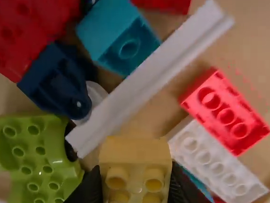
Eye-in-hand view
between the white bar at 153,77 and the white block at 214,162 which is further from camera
The white block.
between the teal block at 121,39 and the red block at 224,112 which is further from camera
The red block.
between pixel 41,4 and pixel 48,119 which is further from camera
Pixel 48,119.
